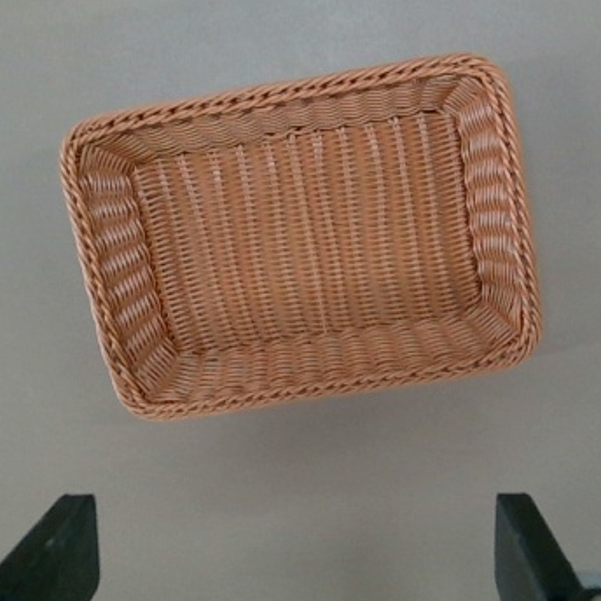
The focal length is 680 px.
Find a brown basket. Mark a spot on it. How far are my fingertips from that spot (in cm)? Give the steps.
Where the fingertips would meet: at (298, 510), depth ≈ 16.4 cm
Brown basket: at (318, 236), depth ≈ 58.0 cm
Ahead = object depth - fingertip depth = 58.0 - 16.4 = 41.6 cm
Right of the fingertips ≈ -0.9 cm
Down from the fingertips ≈ -7.7 cm
Distance = √(ahead² + right² + down²) = √(41.6² + (-0.9)² + (-7.7)²) = 42.3 cm
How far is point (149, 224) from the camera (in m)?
0.579
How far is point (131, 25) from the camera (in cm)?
55.8
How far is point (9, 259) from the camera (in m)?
0.591
